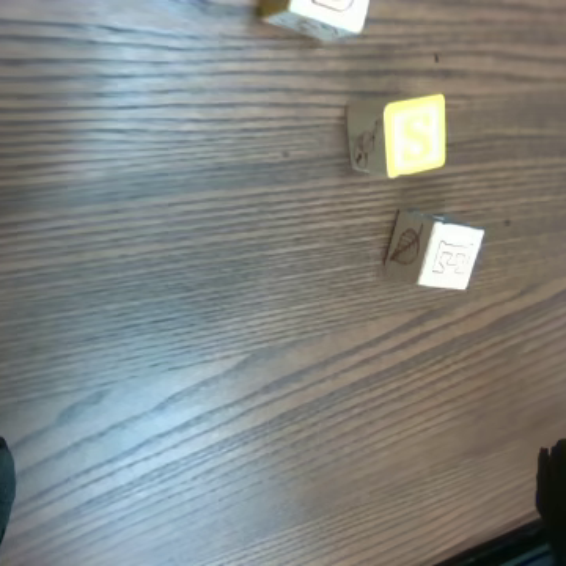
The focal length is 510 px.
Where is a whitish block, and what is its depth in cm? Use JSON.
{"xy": [434, 246], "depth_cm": 23.3}
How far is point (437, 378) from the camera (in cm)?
30.4
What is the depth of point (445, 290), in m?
0.28
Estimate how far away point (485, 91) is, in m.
0.25
